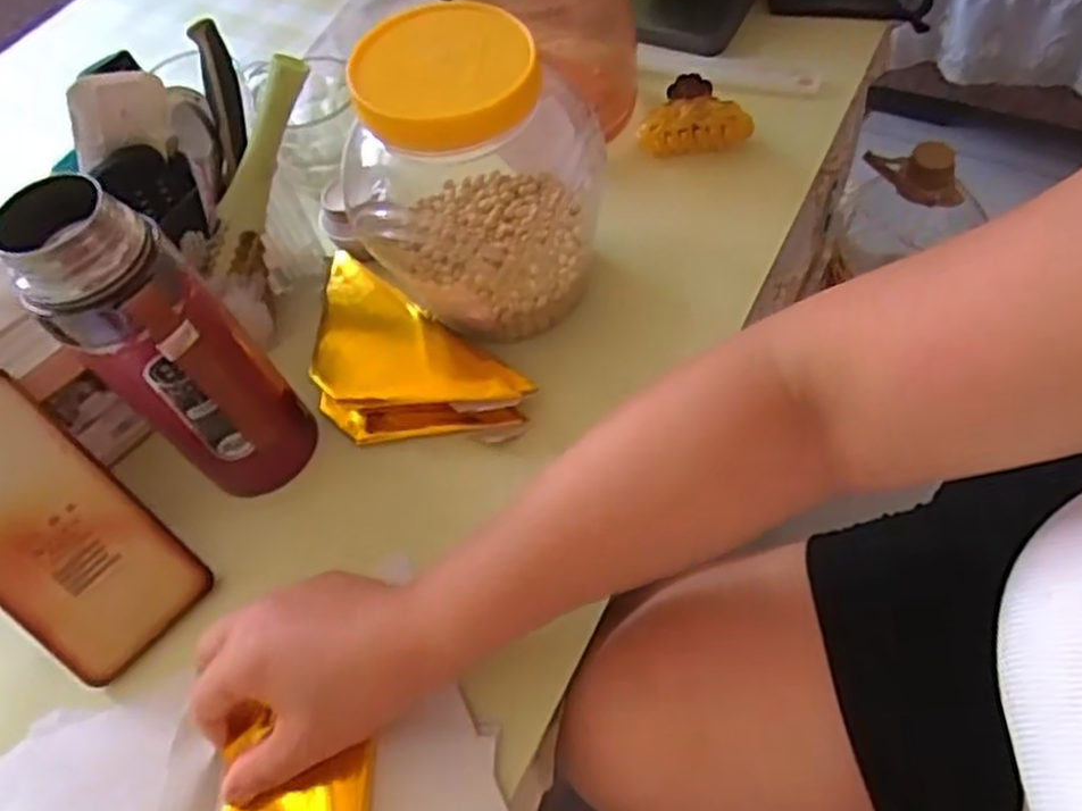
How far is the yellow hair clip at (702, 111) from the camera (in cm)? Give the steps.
Edges: (640, 126), (754, 126)
True size: about 8.6 cm
Apparent size = 754 - 640 = 114 px
Focal length: about 830 px
Depth = focal length * true size / apparent size = 830 * 8.6 / 114 = 62.6 cm
